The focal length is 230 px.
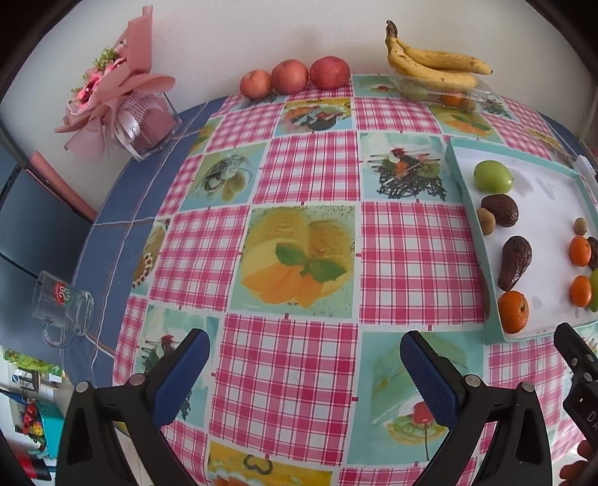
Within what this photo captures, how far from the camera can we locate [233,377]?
181 millimetres

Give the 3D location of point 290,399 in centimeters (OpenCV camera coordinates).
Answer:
(-1.0, 11.1, 16.3)

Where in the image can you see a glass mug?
(62, 308)

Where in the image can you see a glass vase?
[127,104]

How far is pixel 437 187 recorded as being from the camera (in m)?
0.215

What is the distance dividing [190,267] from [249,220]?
0.285 ft

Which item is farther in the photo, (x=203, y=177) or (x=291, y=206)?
(x=203, y=177)

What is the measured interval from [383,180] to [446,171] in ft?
0.278

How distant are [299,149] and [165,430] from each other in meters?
0.377

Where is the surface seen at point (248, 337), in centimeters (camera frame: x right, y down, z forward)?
(-4.8, 6.6, 19.5)

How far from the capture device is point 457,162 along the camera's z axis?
0.186 meters

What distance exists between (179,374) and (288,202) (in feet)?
0.681

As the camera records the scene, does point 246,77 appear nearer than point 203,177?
No

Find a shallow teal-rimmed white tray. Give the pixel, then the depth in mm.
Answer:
[482,247], 154 mm

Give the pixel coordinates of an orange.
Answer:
(513, 312)

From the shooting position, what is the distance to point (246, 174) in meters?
0.282

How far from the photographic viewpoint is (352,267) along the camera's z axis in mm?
201

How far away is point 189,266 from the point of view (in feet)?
0.790

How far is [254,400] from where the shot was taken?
0.168 meters

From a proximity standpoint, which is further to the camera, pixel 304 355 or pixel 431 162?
pixel 431 162

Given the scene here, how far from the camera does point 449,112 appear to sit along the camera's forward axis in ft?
0.851
